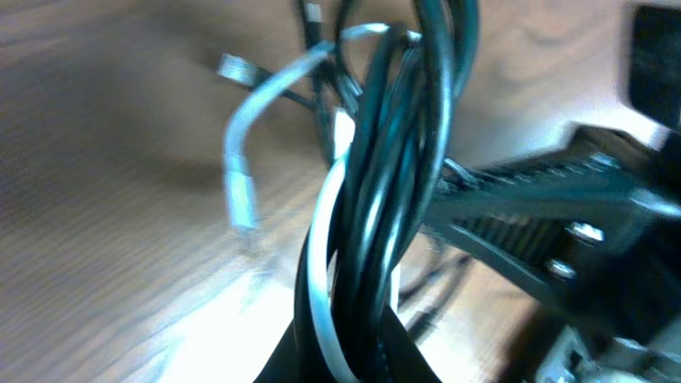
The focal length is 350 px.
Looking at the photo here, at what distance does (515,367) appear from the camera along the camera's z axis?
11.45 inches

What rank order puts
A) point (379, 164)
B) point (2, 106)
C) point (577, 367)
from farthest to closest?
1. point (577, 367)
2. point (2, 106)
3. point (379, 164)

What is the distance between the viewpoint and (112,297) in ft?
0.644

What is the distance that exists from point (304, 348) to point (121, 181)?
18.8 centimetres

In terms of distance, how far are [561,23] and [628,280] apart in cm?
33.3

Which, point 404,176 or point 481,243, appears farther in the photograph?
point 481,243

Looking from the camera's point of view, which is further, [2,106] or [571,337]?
[571,337]

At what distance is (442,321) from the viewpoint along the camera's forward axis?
0.275 metres

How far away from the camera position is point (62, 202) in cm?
19.2

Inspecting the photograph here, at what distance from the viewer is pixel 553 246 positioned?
14.0cm

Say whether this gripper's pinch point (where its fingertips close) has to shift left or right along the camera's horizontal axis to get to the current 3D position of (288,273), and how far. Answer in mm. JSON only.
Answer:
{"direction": "left", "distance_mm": 36}

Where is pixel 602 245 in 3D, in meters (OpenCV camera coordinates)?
(0.097, 0.020, 0.129)

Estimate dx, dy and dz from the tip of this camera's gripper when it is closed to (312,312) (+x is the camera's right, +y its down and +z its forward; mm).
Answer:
(-5, -13, -35)

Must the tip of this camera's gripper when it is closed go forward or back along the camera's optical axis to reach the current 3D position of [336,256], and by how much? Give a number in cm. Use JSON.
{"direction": "back", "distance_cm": 3.0}

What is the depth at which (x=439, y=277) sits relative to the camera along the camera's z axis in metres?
0.278

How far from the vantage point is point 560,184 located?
0.132m

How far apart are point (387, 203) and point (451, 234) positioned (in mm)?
98

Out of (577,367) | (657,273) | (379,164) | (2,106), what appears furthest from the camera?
(577,367)

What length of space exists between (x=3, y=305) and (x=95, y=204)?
0.213 feet

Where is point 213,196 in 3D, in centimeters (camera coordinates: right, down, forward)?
(-8.4, 0.2, 22.1)

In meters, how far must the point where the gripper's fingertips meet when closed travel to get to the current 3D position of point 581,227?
0.099

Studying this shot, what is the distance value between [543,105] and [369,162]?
1.117 feet

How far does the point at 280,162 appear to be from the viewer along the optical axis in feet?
0.781

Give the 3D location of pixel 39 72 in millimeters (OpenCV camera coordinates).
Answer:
(-172, -68, 193)

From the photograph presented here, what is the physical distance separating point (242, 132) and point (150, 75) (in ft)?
0.211

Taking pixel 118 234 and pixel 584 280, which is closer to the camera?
pixel 584 280

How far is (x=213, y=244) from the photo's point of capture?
21.8 centimetres
